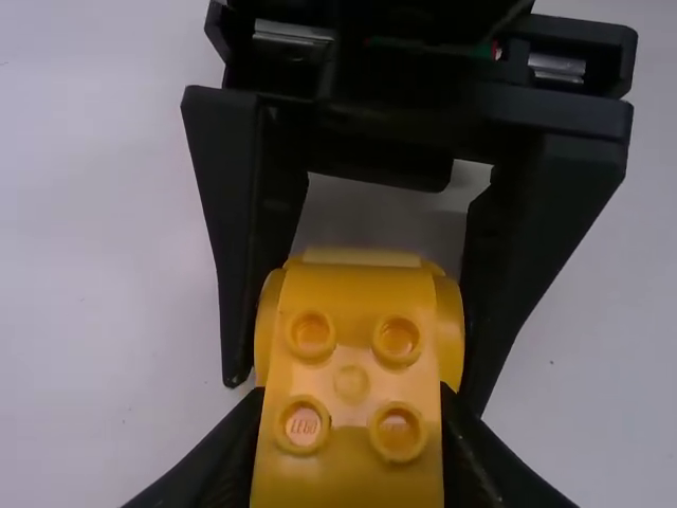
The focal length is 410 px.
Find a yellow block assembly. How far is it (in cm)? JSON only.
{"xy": [361, 327], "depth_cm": 8.2}
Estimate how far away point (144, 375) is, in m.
0.134
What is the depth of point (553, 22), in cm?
9.2
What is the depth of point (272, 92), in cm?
9.7
